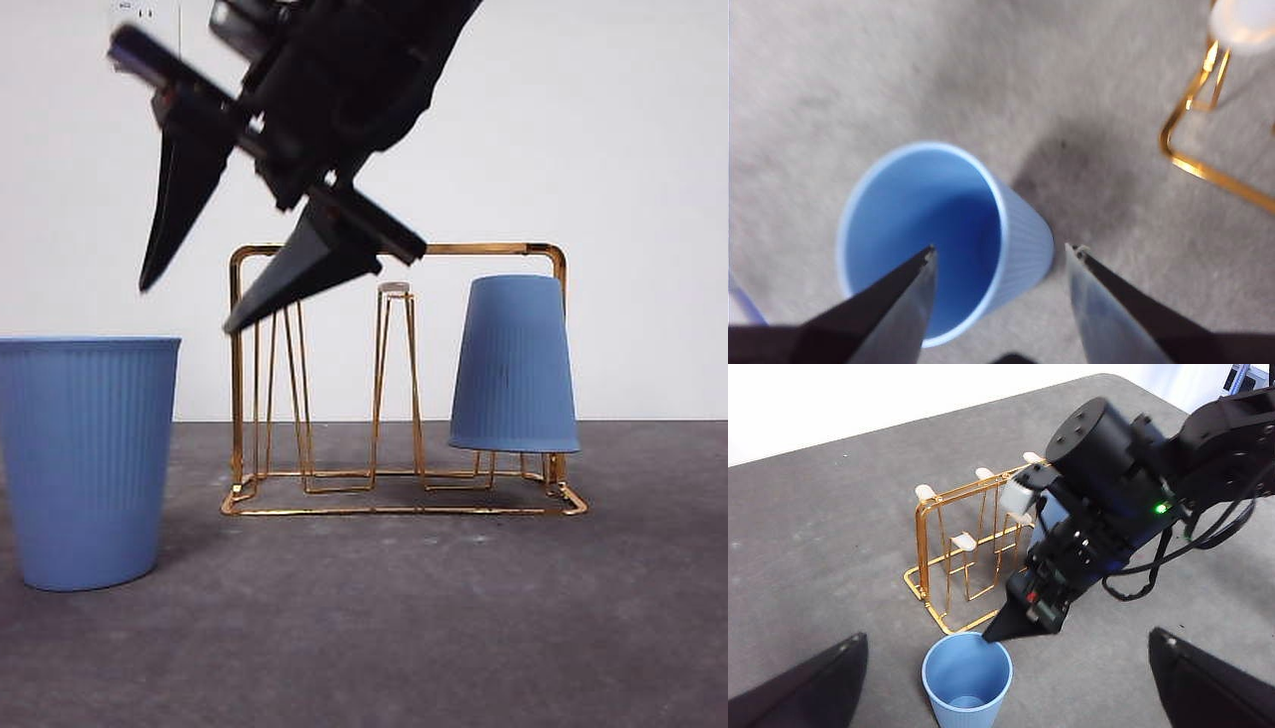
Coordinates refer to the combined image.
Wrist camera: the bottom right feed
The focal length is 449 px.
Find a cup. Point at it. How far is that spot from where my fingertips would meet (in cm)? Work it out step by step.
Where the fingertips would meet: at (1008, 644), depth ≈ 13.3 cm
Cup: at (967, 687), depth ≈ 49.2 cm
Forward = object depth - fingertip depth = 49.2 - 13.3 = 35.9 cm
Right of the fingertips ≈ -4.5 cm
Down from the fingertips ≈ 11.9 cm
Straight-line distance = sqrt(forward^2 + right^2 + down^2) = sqrt(35.9^2 + (-4.5)^2 + 11.9^2) = 38.1 cm
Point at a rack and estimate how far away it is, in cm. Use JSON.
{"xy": [973, 544], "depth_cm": 48.6}
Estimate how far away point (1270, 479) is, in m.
0.34
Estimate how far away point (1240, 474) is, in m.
0.33
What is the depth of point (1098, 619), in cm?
60.9
